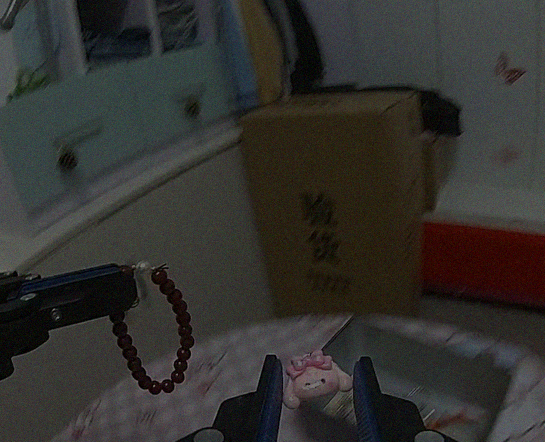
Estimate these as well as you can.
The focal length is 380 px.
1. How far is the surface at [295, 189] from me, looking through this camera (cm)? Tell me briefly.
Estimated at 106.7 cm.
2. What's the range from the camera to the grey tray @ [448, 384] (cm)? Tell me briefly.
Approximately 26.8 cm.
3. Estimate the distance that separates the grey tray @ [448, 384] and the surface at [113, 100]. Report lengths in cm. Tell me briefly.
Roughly 90.2 cm in a straight line.
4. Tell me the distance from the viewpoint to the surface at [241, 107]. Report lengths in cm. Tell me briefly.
Roughly 119.5 cm from the viewpoint.
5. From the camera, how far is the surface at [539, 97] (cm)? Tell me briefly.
That's 114.9 cm.
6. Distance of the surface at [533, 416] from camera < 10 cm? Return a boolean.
false
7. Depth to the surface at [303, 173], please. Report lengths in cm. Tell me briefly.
102.6 cm or so.
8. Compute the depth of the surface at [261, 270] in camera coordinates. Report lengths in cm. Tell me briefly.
Roughly 126.3 cm.
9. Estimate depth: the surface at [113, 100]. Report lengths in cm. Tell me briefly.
Roughly 85.4 cm from the viewpoint.
